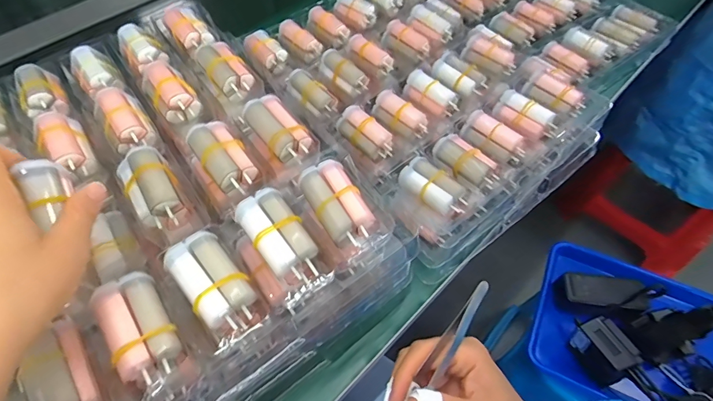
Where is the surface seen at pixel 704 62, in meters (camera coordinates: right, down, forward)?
(0.758, -0.302, 0.845)

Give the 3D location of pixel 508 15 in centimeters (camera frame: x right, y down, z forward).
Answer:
(23.2, -28.3, 59.2)

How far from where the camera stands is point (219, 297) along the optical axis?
0.244 m

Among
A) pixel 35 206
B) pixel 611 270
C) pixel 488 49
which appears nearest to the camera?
pixel 35 206

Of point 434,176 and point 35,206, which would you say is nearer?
point 35,206

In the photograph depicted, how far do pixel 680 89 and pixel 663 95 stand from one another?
35mm

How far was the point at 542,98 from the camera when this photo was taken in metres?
0.456

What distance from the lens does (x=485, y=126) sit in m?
0.416

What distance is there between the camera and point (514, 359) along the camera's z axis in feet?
2.397

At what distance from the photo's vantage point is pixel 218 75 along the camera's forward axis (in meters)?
0.365

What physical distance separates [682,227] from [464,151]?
100.4 cm

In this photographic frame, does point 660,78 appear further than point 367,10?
Yes

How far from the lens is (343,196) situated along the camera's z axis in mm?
282

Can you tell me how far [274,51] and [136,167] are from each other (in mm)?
257

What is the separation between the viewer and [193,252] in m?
0.260

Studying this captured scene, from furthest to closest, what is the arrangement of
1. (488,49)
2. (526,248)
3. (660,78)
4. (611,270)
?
1. (526,248)
2. (660,78)
3. (611,270)
4. (488,49)

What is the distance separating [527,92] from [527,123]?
0.056 meters

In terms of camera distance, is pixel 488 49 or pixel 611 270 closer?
pixel 488 49

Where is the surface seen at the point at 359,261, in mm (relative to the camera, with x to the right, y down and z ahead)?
(3, 49, 309)

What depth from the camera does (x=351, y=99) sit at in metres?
0.468

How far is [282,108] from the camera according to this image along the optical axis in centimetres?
33.6

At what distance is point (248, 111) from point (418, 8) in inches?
12.51

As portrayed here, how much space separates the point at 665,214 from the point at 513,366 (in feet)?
2.258
